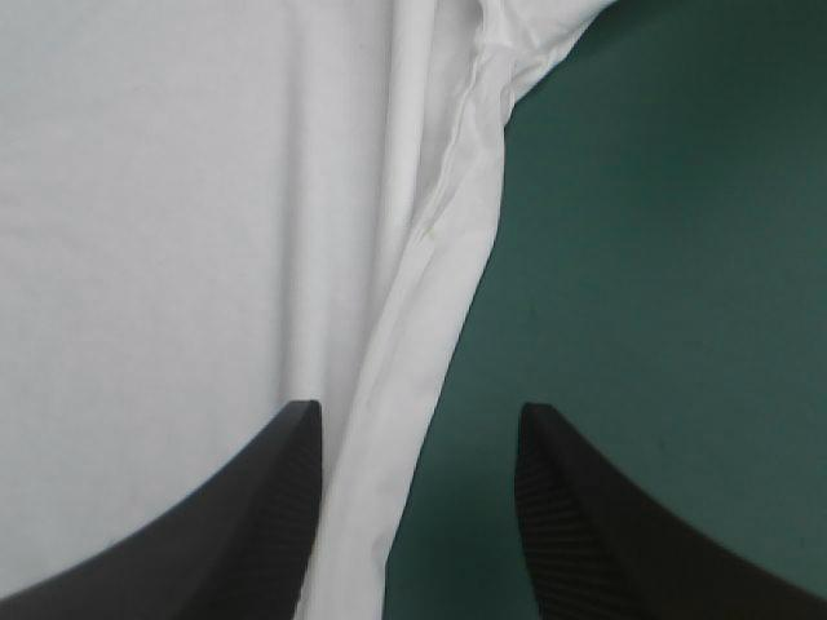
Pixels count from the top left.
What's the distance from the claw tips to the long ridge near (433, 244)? Estimated at 7 in.
